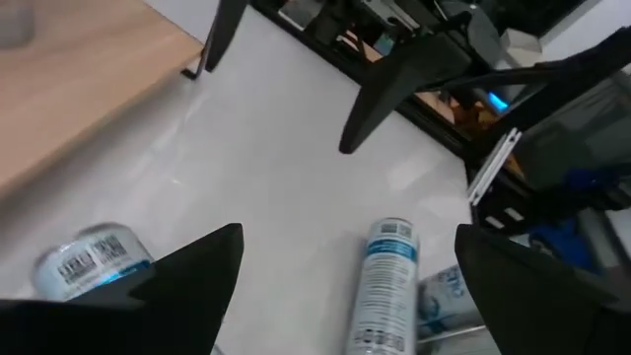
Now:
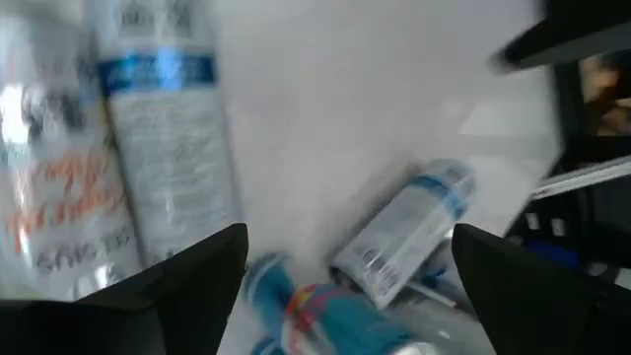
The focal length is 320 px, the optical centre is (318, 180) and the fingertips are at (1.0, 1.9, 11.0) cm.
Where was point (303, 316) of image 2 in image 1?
out of view
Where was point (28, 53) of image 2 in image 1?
out of view
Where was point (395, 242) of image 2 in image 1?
[382, 309]
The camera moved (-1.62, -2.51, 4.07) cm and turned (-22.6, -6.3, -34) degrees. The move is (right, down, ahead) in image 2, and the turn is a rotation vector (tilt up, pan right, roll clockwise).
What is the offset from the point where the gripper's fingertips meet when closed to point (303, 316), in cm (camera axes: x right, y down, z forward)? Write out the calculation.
Match in image 1: out of view, so can't triangulate
Depth by eye ≈ 18.5 cm
Right of the camera = (x - centre x) × depth / focal length = (303 - 318) × 18.5 / 320 = -0.9 cm
Down from the camera = (y - centre y) × depth / focal length = (316 - 180) × 18.5 / 320 = 7.9 cm
Offset = (right, down, depth) - fingertips = (-0.9, 7.9, 18.5) - (1.0, 1.9, 11.0) = (-1.9, 6.0, 7.5) cm
Is that point where the fingertips would close? no
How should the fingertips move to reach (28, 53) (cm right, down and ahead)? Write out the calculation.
Match in image 1: out of view, so can't triangulate
Depth by eye ≈ 11.9 cm
Right of the camera = (x - centre x) × depth / focal length = (28 - 318) × 11.9 / 320 = -10.8 cm
Down from the camera = (y - centre y) × depth / focal length = (53 - 180) × 11.9 / 320 = -4.7 cm
Offset = (right, down, depth) - fingertips = (-10.8, -4.7, 11.9) - (1.0, 1.9, 11.0) = (-11.8, -6.6, 0.9) cm
Is that point where the fingertips would close? no
